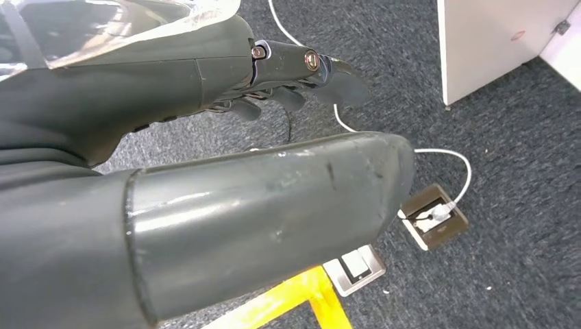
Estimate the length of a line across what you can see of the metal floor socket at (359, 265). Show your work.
Actual size ~ 11.9 cm
Endpoints: (332, 281), (377, 255)
Apparent size = sqrt((377 - 332)**2 + (281 - 255)**2) = 52 px
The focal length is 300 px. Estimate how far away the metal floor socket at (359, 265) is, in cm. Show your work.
Distance = focal length * actual size / apparent size = 300 * 11.9 / 52 = 68.7 cm
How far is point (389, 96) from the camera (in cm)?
80.9
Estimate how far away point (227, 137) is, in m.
0.865
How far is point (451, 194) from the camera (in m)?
0.685
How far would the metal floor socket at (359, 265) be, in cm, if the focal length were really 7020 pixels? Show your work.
Distance = focal length * actual size / apparent size = 7020 * 11.9 / 52 = 1606.5 cm
